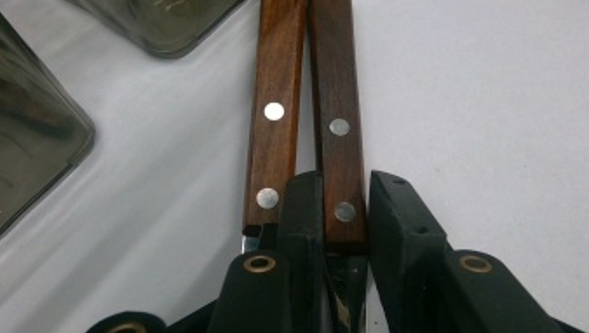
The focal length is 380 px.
Out of the surface at (267, 213) and the surface at (504, 201), closest to the camera is the surface at (267, 213).
The range from the camera to the surface at (108, 67) is 13.5 centimeters.
The distance from the camera to the surface at (86, 220) exceeds that to the surface at (309, 251) by 3.9 centimeters.
Relative to the camera, the surface at (234, 88) sits at a depth of 13.1 centimeters.
The Euclidean distance from the surface at (234, 88) to the surface at (277, 281) measures 8.4 centimeters.
